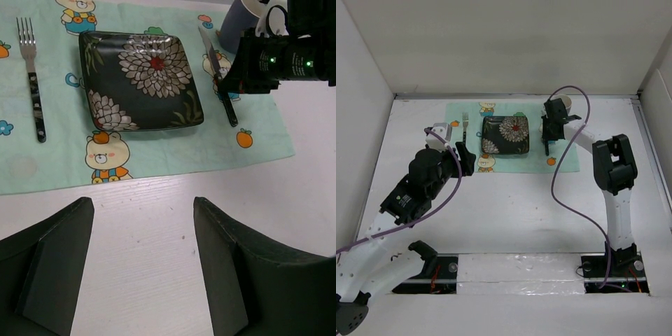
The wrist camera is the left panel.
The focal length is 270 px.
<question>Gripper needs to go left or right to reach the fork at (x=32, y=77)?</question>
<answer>Left</answer>
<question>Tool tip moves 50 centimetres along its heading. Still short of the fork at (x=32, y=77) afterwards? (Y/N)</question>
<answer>N</answer>
